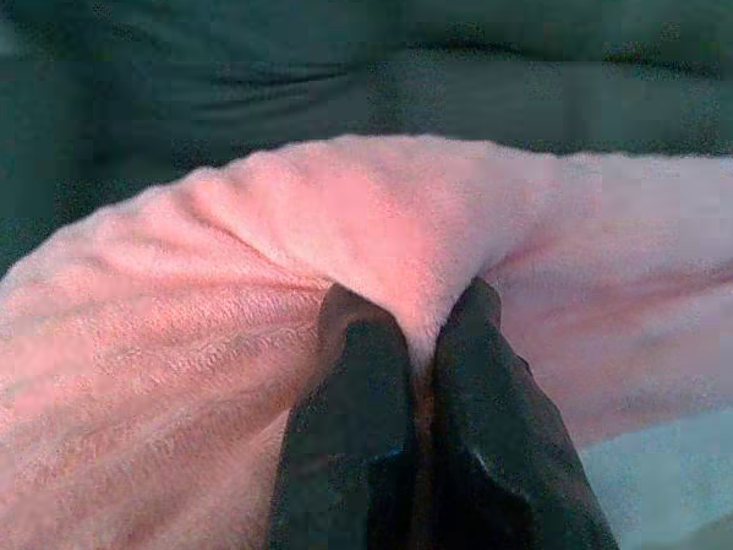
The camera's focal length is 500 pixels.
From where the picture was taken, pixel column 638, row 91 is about 0.859 metres away.
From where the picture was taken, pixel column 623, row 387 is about 0.104 metres away.
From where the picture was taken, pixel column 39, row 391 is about 0.092 metres away.
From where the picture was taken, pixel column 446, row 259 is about 0.081 metres away.
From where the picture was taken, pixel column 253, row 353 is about 0.093 metres away.
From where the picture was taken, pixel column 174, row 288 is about 0.107 metres away.
